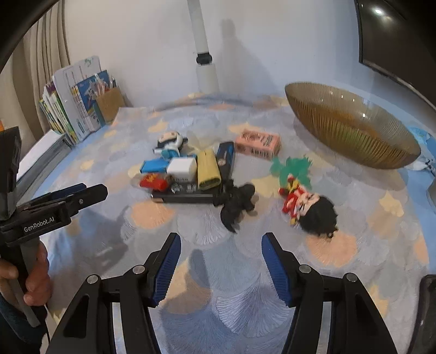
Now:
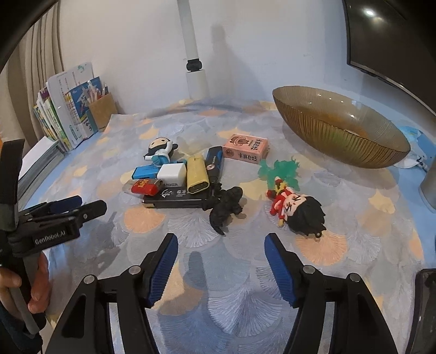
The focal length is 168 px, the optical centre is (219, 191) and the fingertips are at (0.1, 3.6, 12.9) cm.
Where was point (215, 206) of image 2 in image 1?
[226, 203]
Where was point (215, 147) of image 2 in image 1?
[226, 142]
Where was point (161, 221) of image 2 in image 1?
[170, 217]
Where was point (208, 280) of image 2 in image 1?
[217, 278]
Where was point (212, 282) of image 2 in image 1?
[222, 281]
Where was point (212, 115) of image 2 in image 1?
[222, 110]
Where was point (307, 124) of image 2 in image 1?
[320, 122]
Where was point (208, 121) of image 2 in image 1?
[218, 115]
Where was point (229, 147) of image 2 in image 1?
[241, 143]
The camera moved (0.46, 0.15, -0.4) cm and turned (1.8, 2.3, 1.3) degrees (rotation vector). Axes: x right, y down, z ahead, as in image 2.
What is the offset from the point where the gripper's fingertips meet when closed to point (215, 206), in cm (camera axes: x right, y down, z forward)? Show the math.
Same point in image 1: (226, 203)
Lens distortion: small
Without the rotation = (226, 203) rotated by (-1.8, -2.3, -1.3) degrees = (220, 208)
Disparity in x = 220 - 215 = 5 px, too small to triangulate
Depth by eye ≈ 16.0 cm
Right of the camera = (x - centre x) * depth / focal length = (215 - 219) * 16.0 / 168 = -0.4 cm
Down from the camera = (y - centre y) * depth / focal length = (206 - 191) * 16.0 / 168 = 1.4 cm
From the fingertips = (right, down, depth) - fingertips = (-0.4, 1.4, 16.0) - (0.1, 3.6, 12.9) = (-0.5, -2.2, 3.1) cm
Would closing now pinch that exact spot? no
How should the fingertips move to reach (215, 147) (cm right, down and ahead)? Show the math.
Same point in image 1: (226, 142)
Lens distortion: small
Without the rotation = (226, 142) rotated by (-1.8, -2.3, -1.3) degrees = (218, 148)
Disparity in x = 218 - 215 = 3 px, too small to triangulate
Depth by eye ≈ 23.8 cm
Right of the camera ≈ -0.6 cm
Down from the camera ≈ -6.5 cm
From the fingertips = (right, down, depth) - fingertips = (-0.6, -6.5, 23.8) - (0.1, 3.6, 12.9) = (-0.7, -10.1, 10.9) cm
Would closing now pinch that exact spot? no
